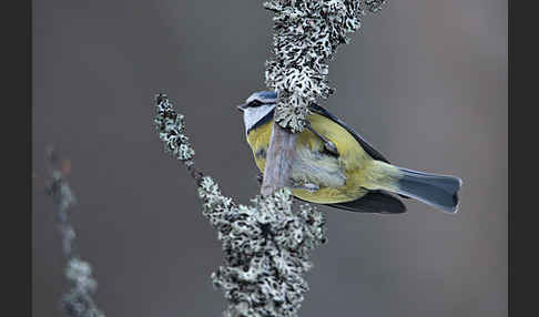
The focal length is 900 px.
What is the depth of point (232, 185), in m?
0.506
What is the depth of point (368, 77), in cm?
55.3
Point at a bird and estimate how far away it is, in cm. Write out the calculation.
Pixel: (344, 164)
Edges: (237, 106), (455, 211)
Apparent size = sqrt((455 - 237)^2 + (211 - 106)^2) = 242 px
Physical size: about 11.2 cm
Depth = focal length * physical size / apparent size = 900 * 11.2 / 242 = 41.7 cm
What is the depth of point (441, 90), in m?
0.564
